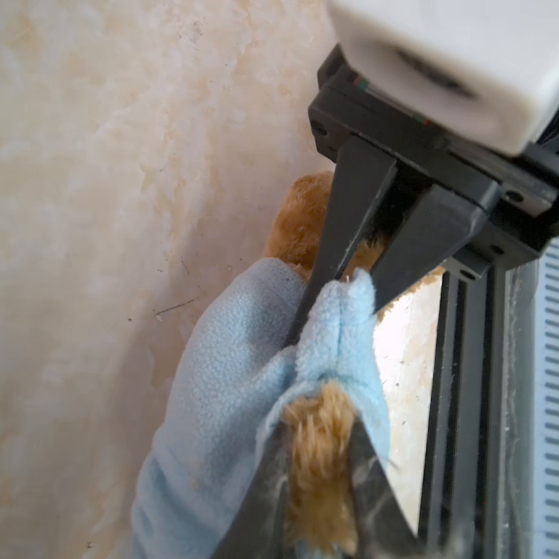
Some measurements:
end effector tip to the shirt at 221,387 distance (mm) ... 39
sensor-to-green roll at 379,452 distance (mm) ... green roll not found
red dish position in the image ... not in view
